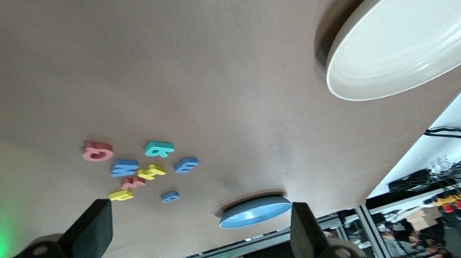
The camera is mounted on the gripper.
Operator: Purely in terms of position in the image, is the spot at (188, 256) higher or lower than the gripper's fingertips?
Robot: lower
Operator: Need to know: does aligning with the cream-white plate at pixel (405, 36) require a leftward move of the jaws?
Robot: no
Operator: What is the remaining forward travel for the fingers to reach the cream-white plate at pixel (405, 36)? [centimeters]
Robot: ~16.0 cm
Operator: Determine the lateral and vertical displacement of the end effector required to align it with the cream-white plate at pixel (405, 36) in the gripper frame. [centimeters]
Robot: right by 20.2 cm / up by 11.7 cm
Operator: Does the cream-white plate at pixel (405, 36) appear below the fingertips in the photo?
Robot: no
